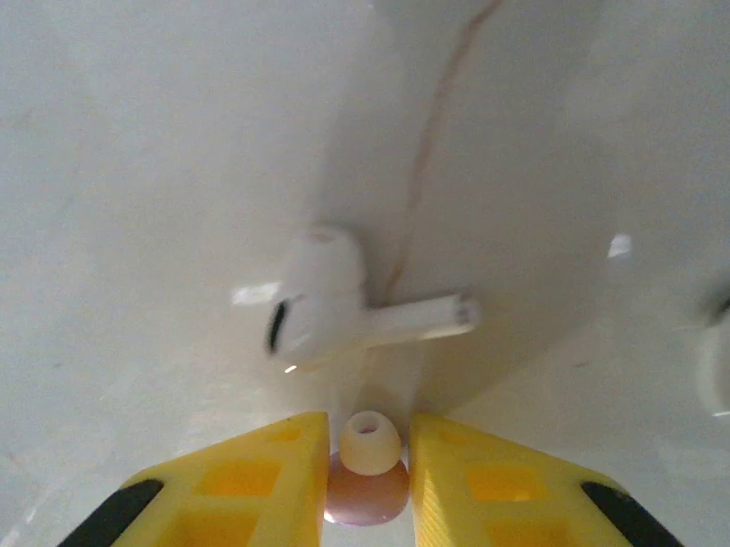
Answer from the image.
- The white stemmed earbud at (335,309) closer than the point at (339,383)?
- yes
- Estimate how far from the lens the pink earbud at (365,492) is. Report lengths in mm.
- 88 millimeters
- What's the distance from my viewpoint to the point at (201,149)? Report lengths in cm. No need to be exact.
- 7 centimeters
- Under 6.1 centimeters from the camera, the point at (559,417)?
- no
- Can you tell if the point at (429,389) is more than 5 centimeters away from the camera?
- yes
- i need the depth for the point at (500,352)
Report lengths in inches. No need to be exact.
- 3 inches
